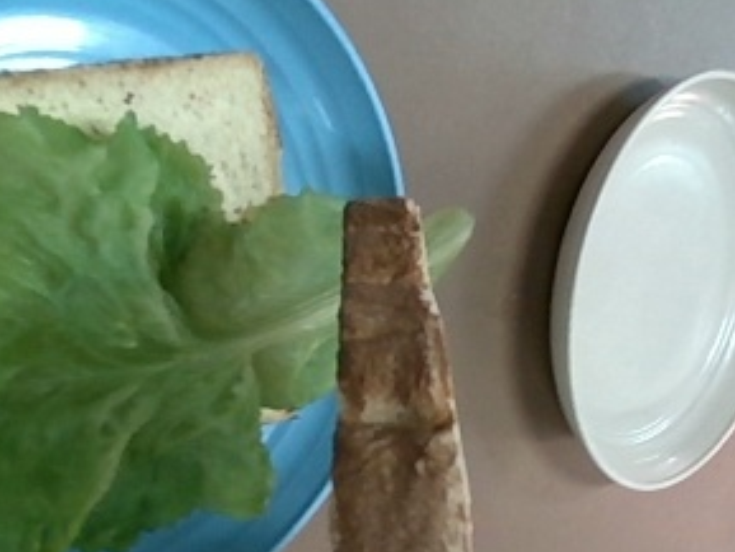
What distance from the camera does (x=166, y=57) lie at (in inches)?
10.97

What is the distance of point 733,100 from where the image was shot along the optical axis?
0.45 m

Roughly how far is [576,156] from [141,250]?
0.23m

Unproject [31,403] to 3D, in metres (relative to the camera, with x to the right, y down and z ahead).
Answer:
(-0.076, 0.029, 0.232)

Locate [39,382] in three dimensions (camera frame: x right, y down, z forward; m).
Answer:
(-0.074, 0.025, 0.232)

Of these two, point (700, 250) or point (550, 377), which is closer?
point (550, 377)

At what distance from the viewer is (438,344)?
0.15 m

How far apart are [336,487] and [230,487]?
125mm

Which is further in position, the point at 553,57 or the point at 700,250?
the point at 700,250

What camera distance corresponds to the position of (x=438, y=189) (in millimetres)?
363

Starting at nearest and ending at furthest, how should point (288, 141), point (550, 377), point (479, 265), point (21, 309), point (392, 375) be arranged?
point (392, 375) → point (21, 309) → point (288, 141) → point (479, 265) → point (550, 377)

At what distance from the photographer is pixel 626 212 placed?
1.437 feet

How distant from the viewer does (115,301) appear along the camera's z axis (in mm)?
236

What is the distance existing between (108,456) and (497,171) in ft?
0.67

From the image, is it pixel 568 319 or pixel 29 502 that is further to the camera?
pixel 568 319

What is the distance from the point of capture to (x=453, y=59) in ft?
1.17

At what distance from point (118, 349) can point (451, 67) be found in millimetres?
175

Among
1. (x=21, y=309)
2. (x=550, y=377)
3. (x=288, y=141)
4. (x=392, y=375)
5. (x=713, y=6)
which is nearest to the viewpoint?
(x=392, y=375)

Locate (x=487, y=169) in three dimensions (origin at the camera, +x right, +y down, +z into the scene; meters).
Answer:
(0.046, -0.040, 0.380)

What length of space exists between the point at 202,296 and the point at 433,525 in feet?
0.43

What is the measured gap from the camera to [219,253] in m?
0.24

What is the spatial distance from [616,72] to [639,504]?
0.740ft

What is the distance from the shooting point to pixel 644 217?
44.9 cm
